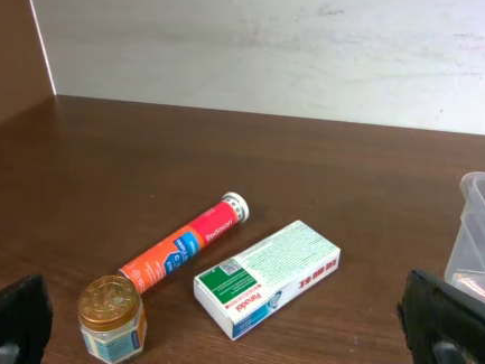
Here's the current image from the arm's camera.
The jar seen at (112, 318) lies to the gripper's left.
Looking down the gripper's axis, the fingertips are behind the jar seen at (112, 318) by 9.2cm.
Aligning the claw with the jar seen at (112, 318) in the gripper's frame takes 7.4cm left and 11.7cm down.
